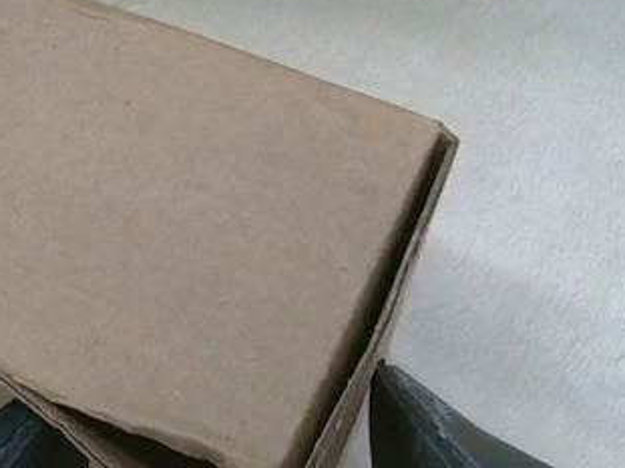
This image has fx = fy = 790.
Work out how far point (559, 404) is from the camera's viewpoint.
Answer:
19.9 cm
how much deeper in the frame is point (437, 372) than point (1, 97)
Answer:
8.6 cm
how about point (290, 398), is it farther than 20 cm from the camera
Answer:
nope
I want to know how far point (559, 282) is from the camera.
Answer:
21.4 cm
